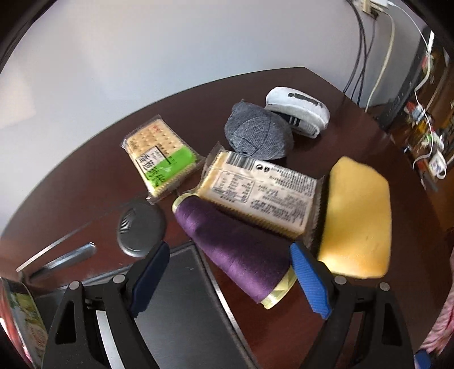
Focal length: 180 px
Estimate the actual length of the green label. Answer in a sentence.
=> From one end to the other, the green label is roughly 0.052 meters.
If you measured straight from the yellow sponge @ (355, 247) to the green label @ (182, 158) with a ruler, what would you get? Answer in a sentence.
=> A straight line from the yellow sponge @ (355, 247) to the green label @ (182, 158) would be 0.181 meters long.
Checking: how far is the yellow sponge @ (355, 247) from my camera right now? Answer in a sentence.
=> The image puts the yellow sponge @ (355, 247) at a depth of 0.109 meters.
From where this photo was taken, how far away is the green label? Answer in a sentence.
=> The camera is separated from the green label by 0.173 meters.
